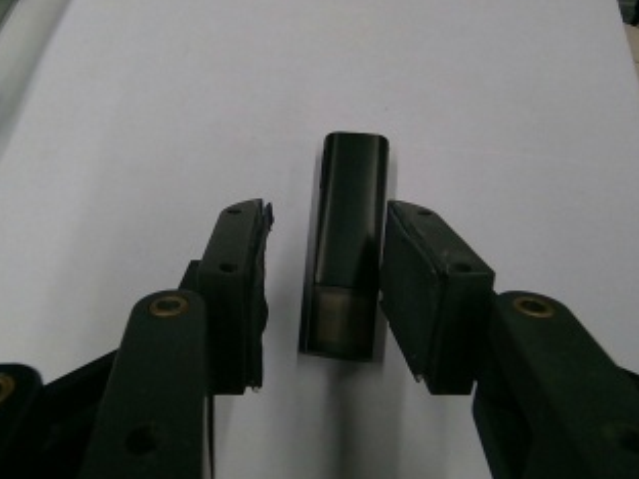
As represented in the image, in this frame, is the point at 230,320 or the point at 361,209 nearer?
the point at 230,320

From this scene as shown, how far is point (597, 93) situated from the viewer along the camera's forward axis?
0.476 feet

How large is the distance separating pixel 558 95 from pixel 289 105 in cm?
8.5

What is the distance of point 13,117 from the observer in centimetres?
14.0

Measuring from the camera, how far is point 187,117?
14.0 centimetres

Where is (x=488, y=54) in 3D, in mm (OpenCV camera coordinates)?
(57, -62, 152)

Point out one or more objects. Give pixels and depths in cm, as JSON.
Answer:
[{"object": "small black block", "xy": [345, 248], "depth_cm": 11.2}]

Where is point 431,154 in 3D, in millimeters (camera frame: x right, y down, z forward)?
(33, -25, 135)

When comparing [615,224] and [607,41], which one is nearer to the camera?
[615,224]

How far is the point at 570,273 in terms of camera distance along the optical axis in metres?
0.120

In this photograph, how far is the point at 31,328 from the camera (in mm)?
111

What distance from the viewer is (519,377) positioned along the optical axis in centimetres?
6.3

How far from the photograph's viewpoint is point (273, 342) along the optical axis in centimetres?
11.1

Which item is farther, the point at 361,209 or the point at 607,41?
the point at 607,41

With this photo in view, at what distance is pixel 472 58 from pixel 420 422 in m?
0.117

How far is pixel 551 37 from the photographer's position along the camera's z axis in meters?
0.155

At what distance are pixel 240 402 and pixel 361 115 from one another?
0.091m

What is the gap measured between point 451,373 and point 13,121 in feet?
0.494
